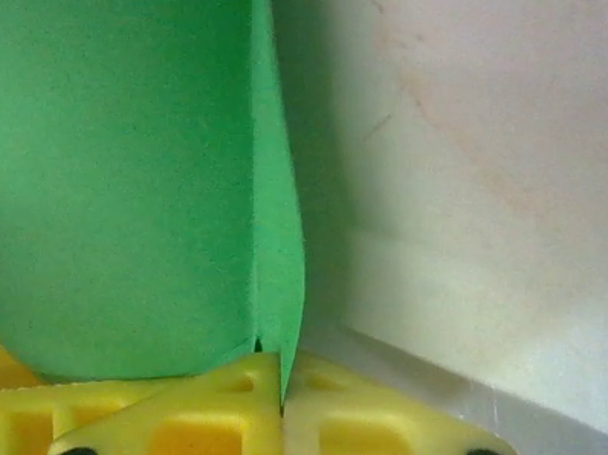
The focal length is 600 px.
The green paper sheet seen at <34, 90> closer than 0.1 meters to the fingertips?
yes

